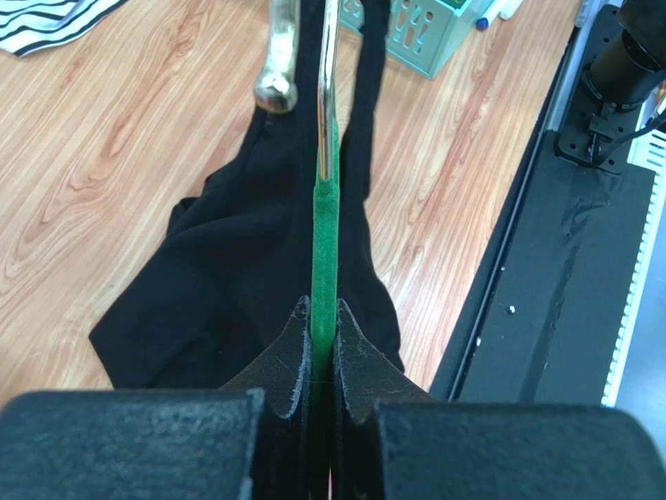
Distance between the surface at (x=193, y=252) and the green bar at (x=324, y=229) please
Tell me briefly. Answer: Approximately 26.9 centimeters.
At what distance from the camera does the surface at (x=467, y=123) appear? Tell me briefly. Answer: Estimated at 45.9 centimeters.
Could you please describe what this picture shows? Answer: A gripper with dark fingers is over a wood-grain surface with a green bar between its fingertips, and around it are a black piece of fabric, a striped cloth, a light green plastic basket and some black equipment.
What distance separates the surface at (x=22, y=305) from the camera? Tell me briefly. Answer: About 38.1 centimeters from the camera.
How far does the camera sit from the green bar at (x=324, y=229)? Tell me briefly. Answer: I'd estimate 11.3 centimeters.
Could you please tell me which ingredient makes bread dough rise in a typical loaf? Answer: Yeast
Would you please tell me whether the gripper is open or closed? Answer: The gripper is closed around a green bar.
